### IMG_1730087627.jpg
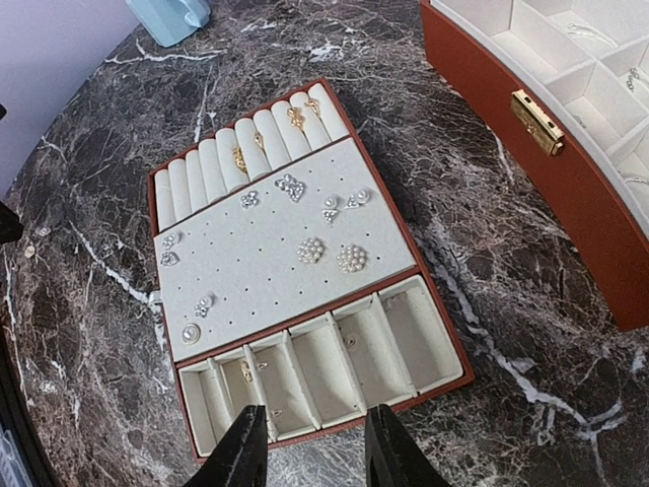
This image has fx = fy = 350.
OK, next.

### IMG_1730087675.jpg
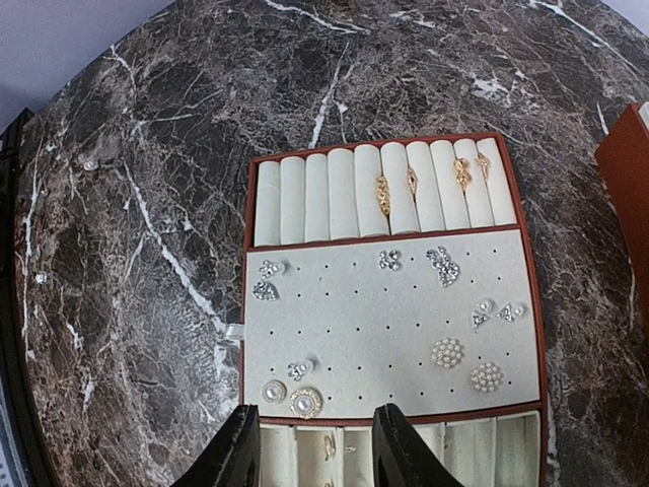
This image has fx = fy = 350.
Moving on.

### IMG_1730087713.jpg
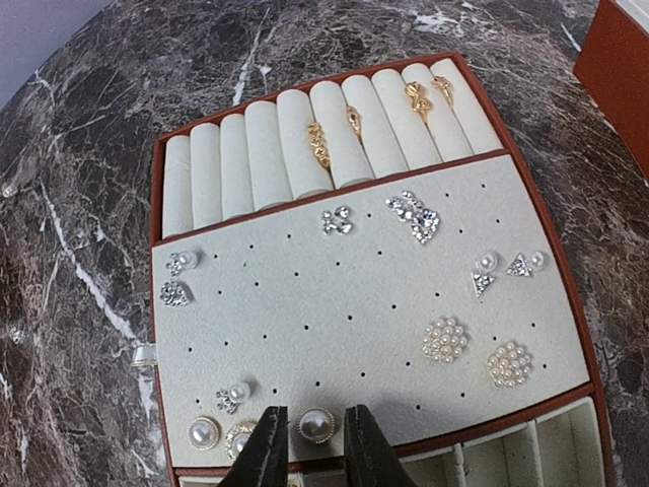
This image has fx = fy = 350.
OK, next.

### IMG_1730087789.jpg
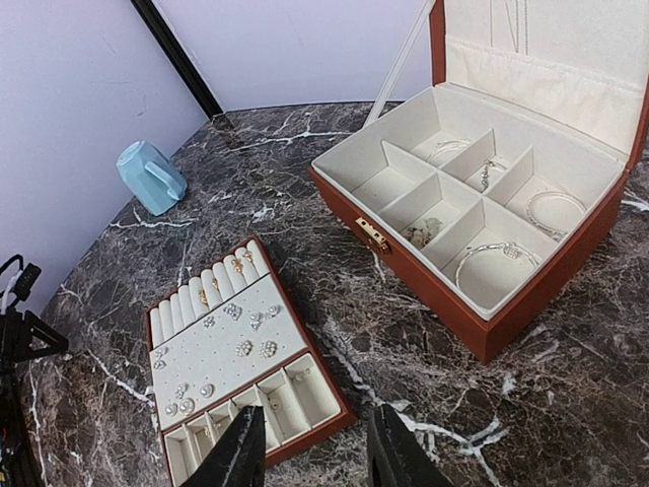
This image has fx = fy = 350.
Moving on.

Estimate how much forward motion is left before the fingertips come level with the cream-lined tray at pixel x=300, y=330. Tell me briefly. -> That'd be 14.5 cm.
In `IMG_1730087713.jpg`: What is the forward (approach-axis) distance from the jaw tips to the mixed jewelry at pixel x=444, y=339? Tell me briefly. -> Approximately 1.2 cm.
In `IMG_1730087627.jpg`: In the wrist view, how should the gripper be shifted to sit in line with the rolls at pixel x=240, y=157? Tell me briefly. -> 5.0 cm left and 4.3 cm up should do it.
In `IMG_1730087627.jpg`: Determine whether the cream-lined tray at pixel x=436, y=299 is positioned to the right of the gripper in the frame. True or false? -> true
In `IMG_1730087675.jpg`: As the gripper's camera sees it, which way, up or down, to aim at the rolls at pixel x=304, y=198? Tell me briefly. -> Shift up.
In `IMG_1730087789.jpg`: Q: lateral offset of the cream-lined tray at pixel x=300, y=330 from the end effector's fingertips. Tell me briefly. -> 1.2 cm left, approximately.
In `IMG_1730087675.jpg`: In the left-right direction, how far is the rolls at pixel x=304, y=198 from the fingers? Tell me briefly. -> Should be 0.7 cm left.
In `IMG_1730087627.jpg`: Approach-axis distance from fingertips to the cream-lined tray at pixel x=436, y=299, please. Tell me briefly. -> I'd say 6.8 cm.
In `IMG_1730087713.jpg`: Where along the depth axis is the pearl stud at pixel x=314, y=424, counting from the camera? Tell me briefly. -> 9.9 cm, roughly.
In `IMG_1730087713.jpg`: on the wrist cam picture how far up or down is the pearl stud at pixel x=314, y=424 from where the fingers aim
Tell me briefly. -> Estimate: 0.6 cm down.
